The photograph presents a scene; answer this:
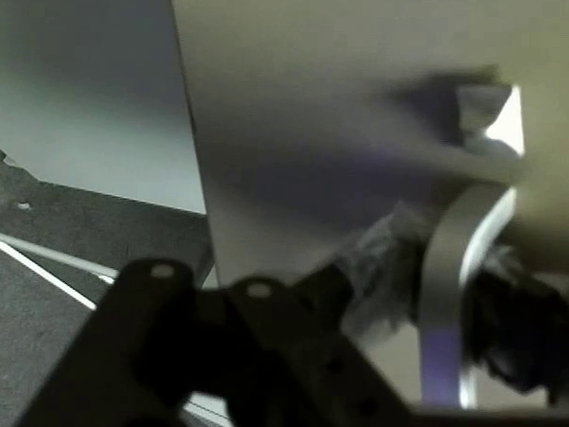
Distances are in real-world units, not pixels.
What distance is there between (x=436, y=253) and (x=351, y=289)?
2.0 centimetres

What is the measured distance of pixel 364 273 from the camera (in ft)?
0.452

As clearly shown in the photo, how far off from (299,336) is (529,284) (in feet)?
0.158

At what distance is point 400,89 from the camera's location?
15.3cm

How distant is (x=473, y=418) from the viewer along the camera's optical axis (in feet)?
0.311

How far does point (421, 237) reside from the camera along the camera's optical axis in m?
0.150

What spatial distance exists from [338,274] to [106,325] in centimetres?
4.6

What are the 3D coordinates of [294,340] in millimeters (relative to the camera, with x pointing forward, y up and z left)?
(106, -19, -2)

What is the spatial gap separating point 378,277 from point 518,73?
1.99 inches

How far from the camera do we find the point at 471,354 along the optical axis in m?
0.141

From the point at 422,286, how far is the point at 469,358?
0.017 m

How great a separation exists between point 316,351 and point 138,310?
1.21 inches

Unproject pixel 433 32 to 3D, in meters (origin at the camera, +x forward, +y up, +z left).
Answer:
(0.142, 0.037, -0.030)

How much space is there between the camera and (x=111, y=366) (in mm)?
99

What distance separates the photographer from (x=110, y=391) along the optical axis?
95mm

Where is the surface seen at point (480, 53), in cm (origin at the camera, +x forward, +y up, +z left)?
(14.0, 3.2, -3.9)

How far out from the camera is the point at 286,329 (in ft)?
0.366

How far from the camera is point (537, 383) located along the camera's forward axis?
4.04 inches
